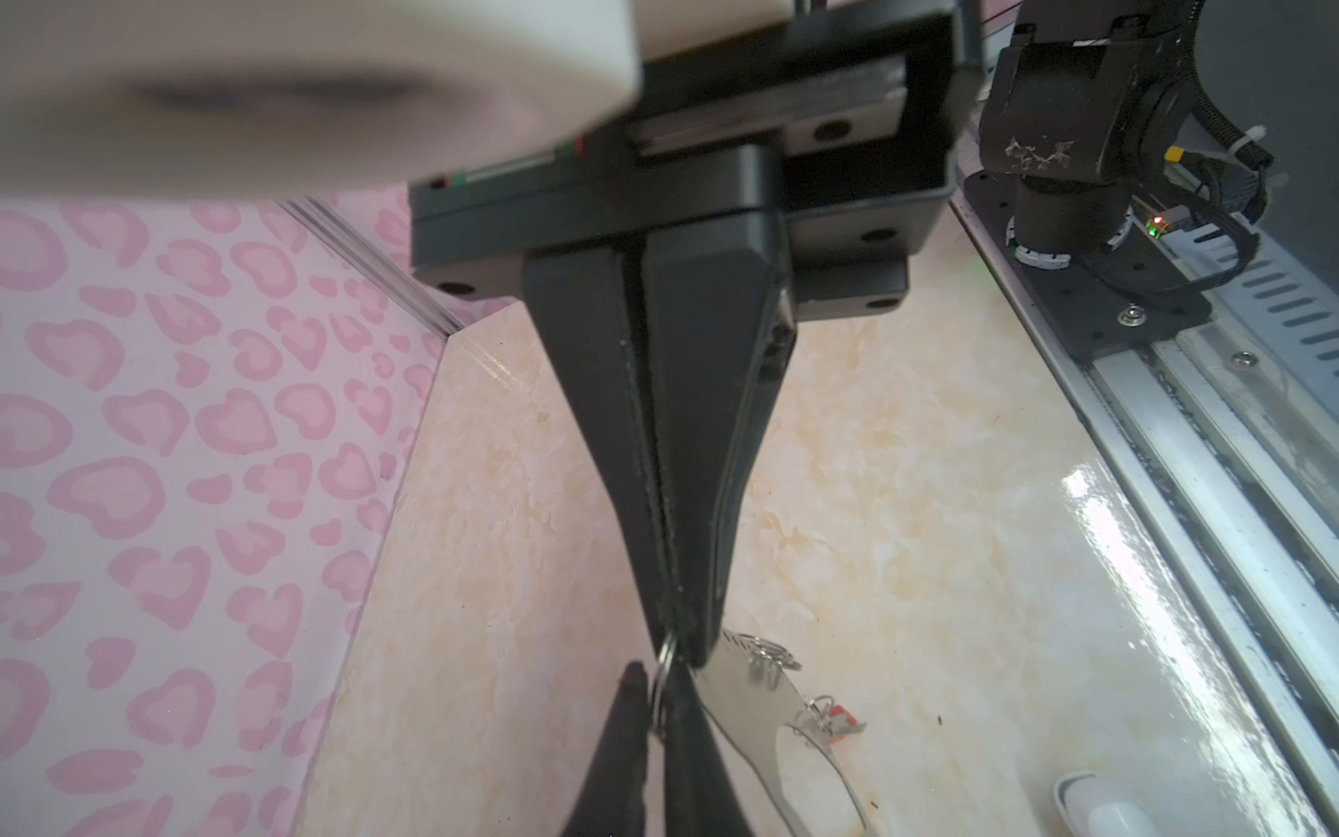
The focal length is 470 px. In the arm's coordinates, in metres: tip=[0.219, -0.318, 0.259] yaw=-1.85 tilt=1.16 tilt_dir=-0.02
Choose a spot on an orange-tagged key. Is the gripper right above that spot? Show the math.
Orange-tagged key: at (841, 720)
Where the gripper would land: (861, 748)
Offset right in the picture: about -0.008 m
Offset up in the picture: about 0.013 m
Picture right, in the arm's axes = (cos(yaw), sin(yaw)) = (cos(-1.85), sin(-1.85)) = (-0.276, -0.961)
Picture up, in the arm's axes = (-sin(yaw), cos(yaw)) = (0.961, -0.276)
Move = offset right * picture right + offset up * picture up = -0.008 * (-0.276, -0.961) + 0.013 * (0.961, -0.276) = (0.015, 0.004) m
Target = tip + move = (0.219, -0.318) + (0.015, 0.004) = (0.234, -0.314) m
Distance to move = sqrt(0.015^2 + 0.004^2) = 0.016 m
Lined up (within 0.02 m)? 0.016 < 0.02, so yes
